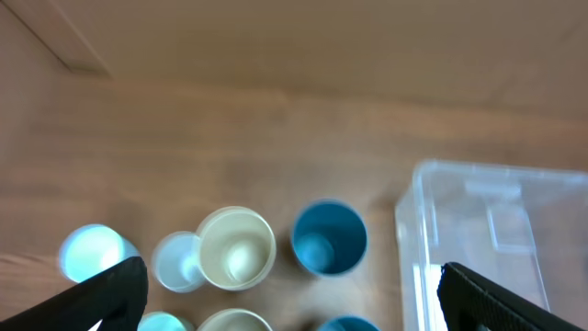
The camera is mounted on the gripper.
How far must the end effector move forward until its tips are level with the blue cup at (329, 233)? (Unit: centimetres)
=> 30.6 centimetres.
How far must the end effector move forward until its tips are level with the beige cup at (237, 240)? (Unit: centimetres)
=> 29.5 centimetres.
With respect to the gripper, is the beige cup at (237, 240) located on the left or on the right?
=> Left.
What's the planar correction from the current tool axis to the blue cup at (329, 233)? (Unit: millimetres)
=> Right by 53 millimetres, then down by 231 millimetres.
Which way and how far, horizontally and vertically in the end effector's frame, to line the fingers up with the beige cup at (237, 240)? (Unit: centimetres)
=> Left by 9.1 centimetres, then down by 23.5 centimetres.
